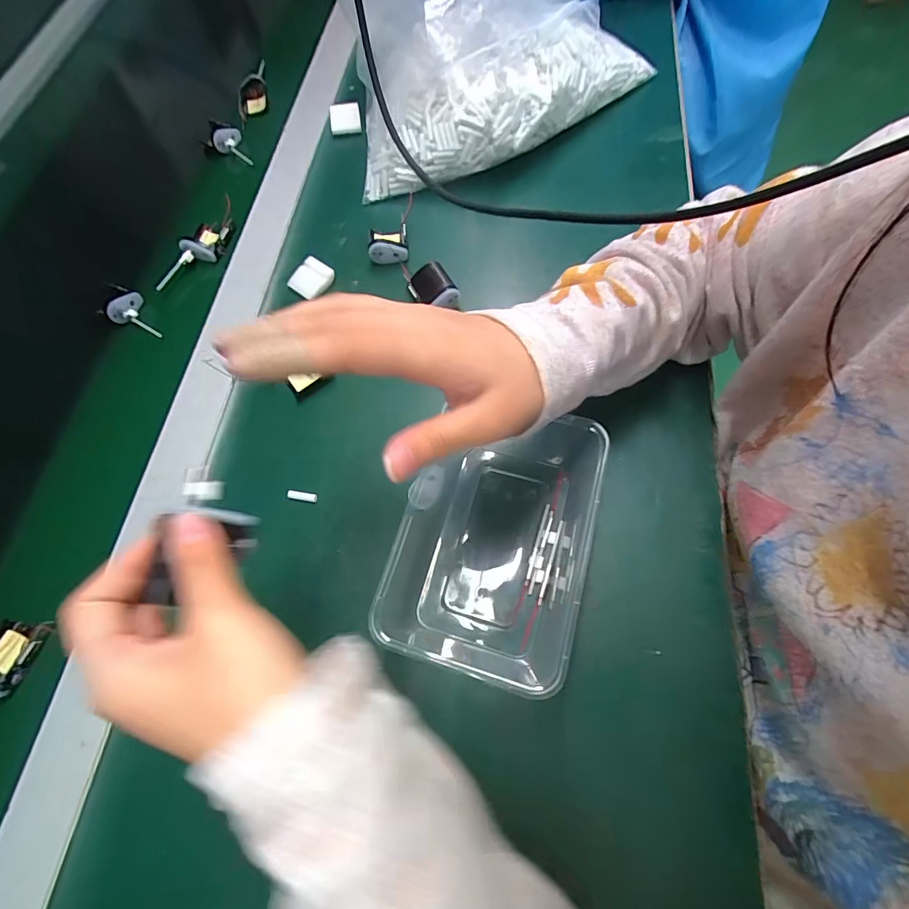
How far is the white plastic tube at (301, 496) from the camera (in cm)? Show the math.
Edge pixels: (286, 494), (317, 499)
Real size ≈ 2.4 cm
Size in pixels = sqrt((317 - 286)^2 + (499 - 494)^2) = 31 px
Focal length ≈ 440 px
Depth = focal length * real size / size in pixels = 440 * 2.4 / 31 = 34.1 cm
